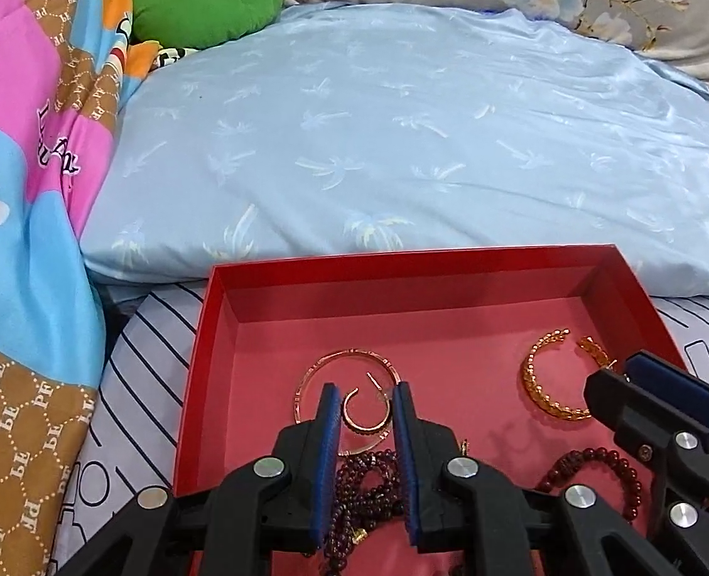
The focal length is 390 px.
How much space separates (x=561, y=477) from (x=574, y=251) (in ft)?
0.419

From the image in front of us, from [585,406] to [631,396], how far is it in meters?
0.102

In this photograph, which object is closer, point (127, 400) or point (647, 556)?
point (647, 556)

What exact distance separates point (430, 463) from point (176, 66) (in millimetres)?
662

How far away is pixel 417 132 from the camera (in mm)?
310

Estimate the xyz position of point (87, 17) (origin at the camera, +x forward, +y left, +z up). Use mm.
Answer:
(319, 353, 354)

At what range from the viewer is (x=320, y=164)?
27.2cm

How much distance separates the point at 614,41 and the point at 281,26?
830 mm

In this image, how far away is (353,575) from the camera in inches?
5.30

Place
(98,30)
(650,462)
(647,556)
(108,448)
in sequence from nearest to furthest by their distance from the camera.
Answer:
(647,556), (650,462), (108,448), (98,30)

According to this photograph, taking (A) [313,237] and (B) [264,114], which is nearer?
(A) [313,237]

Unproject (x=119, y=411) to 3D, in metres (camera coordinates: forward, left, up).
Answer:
(0.186, 0.137, -0.071)

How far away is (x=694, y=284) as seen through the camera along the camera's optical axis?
21.3cm

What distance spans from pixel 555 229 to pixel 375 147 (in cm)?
14.9

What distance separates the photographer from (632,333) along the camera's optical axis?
0.183 m

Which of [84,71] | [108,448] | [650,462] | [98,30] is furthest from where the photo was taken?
[98,30]

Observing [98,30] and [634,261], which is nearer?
[634,261]

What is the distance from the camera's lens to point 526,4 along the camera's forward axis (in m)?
0.673

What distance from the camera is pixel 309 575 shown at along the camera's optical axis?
135 mm

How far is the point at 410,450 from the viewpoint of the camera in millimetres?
85

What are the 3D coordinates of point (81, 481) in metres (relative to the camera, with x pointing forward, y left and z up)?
(0.156, 0.154, -0.107)

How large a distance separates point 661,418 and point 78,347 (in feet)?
0.949

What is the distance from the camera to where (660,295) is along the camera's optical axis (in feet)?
0.737
